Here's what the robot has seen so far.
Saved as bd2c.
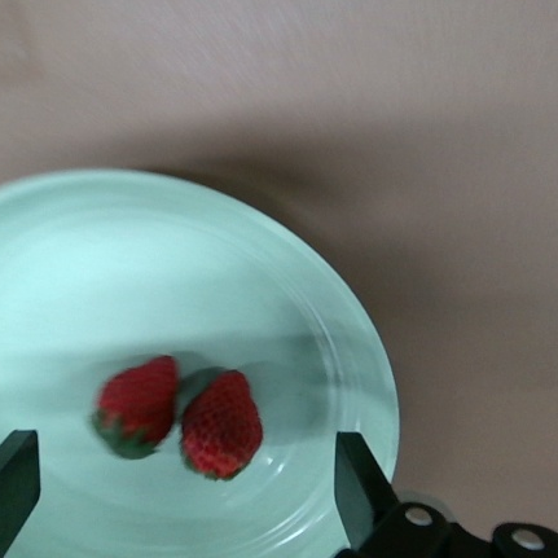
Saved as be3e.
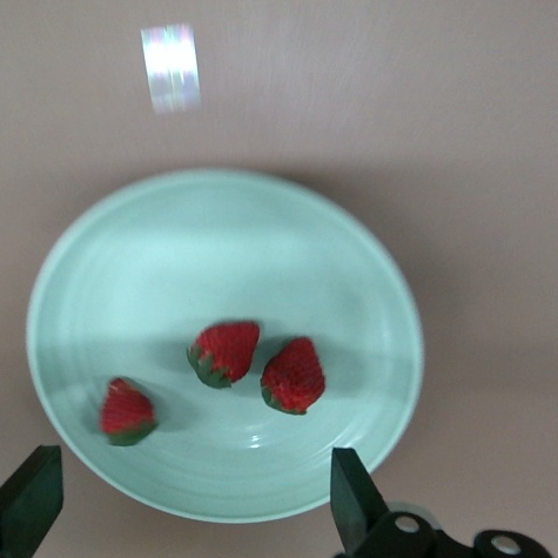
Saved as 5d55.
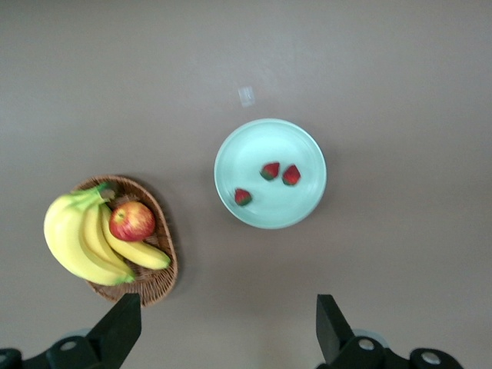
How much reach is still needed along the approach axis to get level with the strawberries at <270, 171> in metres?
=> 0.369m
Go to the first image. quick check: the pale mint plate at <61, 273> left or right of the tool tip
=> left
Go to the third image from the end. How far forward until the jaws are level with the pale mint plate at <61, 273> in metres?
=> 0.031m
